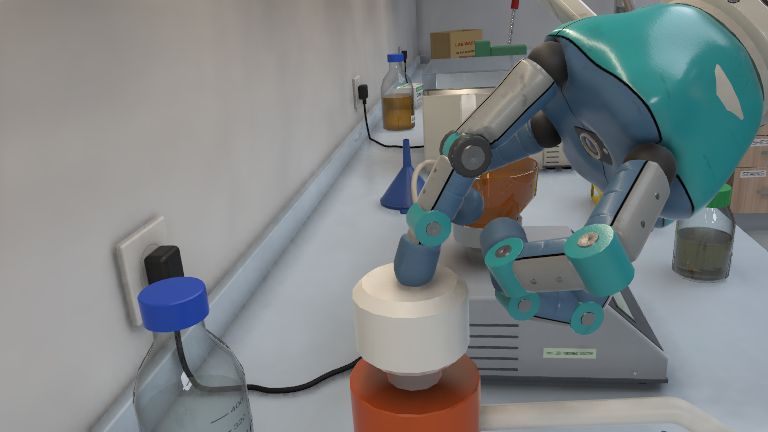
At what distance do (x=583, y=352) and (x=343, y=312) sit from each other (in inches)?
12.39

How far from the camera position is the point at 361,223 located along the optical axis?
1106 mm

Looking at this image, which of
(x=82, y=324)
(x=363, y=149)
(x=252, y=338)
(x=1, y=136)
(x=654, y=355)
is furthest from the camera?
(x=363, y=149)

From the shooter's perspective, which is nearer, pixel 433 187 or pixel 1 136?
pixel 433 187

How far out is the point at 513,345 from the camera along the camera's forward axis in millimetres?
603

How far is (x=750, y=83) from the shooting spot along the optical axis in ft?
0.650

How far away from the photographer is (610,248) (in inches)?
6.41

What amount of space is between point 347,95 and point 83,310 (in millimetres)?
1190

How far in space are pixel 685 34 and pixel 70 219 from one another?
1.533 ft

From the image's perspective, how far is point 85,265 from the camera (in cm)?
51.5

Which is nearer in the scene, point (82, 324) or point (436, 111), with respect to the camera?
point (82, 324)

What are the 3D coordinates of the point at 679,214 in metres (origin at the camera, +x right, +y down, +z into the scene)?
(0.098, -0.001, 0.203)

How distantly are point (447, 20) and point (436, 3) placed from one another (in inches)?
4.75

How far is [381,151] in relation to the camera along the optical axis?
1.633 metres

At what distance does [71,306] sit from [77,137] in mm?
139

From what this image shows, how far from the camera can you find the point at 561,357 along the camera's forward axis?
60.0cm

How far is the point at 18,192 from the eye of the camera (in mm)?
440

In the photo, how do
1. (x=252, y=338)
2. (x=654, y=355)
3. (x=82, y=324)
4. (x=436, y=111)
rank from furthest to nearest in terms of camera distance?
(x=436, y=111), (x=252, y=338), (x=654, y=355), (x=82, y=324)

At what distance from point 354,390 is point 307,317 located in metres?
0.559

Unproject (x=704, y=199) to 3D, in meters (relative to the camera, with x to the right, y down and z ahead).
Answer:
(0.104, -0.005, 0.197)

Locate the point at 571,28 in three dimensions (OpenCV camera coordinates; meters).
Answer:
(0.063, -0.063, 0.205)

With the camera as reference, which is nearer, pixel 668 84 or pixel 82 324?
pixel 668 84

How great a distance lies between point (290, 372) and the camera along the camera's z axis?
0.667 m
